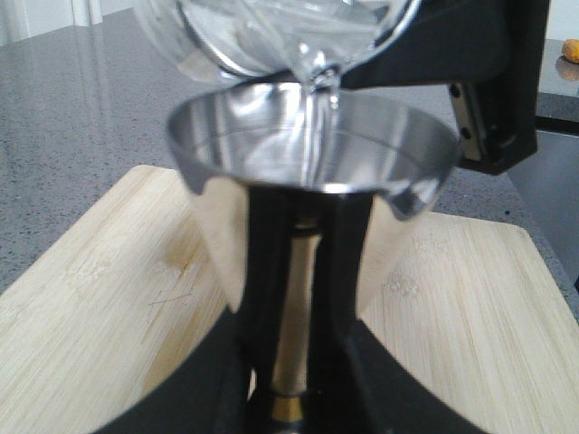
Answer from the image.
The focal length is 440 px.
distance camera to the spot at pixel (510, 86): 12.6 cm
the spot at pixel (369, 55) range from camera: 10.2 cm
the spot at pixel (353, 317) or the spot at pixel (437, 319) in front: the spot at pixel (353, 317)
